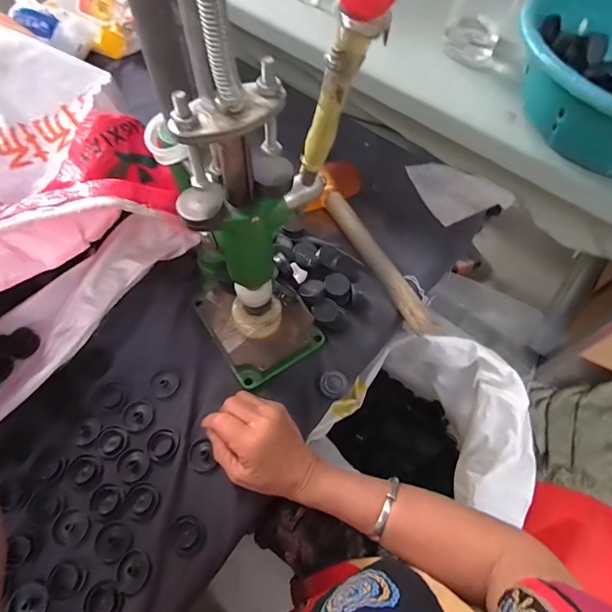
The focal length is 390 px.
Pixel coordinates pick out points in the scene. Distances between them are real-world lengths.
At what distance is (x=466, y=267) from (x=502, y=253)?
0.123 meters

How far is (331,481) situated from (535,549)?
0.591 ft

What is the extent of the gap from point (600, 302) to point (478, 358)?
0.554m

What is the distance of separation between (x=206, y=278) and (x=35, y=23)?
0.594 metres

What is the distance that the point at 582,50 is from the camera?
1.398 ft

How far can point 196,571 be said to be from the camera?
1.217 ft

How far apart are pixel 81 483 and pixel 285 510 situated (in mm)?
225

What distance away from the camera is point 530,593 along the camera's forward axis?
260 millimetres

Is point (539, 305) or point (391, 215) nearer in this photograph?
point (391, 215)

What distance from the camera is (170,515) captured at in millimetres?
388

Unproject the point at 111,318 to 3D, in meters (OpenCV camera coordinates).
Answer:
(-0.244, 0.016, 0.482)

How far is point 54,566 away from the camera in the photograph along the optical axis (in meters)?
0.366

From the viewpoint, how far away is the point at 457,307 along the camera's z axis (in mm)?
878

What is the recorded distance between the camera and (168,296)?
1.613 ft

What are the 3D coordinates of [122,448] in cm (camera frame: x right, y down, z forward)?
(-19.8, 15.4, 41.5)

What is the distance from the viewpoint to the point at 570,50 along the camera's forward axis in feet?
1.407

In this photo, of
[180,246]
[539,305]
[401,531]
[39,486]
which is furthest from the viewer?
[539,305]

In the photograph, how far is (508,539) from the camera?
32.7 cm

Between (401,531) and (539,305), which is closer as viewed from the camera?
(401,531)

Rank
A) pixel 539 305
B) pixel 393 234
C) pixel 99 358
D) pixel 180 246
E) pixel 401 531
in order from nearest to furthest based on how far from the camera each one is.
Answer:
pixel 401 531 → pixel 99 358 → pixel 180 246 → pixel 393 234 → pixel 539 305

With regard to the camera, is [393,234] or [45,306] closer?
[45,306]

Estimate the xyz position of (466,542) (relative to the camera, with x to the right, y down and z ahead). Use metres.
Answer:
(0.142, 0.209, 0.340)

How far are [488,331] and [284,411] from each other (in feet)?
2.115
